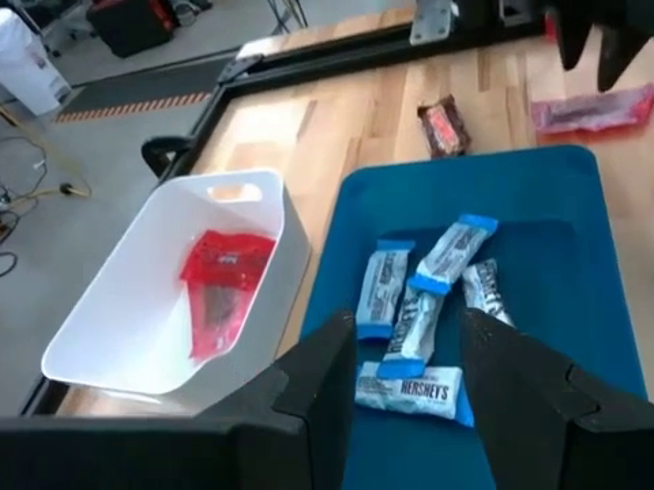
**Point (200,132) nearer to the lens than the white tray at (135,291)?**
no

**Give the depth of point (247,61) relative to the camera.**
27.3 in

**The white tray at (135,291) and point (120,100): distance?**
131.8 in

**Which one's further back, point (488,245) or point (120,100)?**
point (120,100)

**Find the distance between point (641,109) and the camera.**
14.7 in

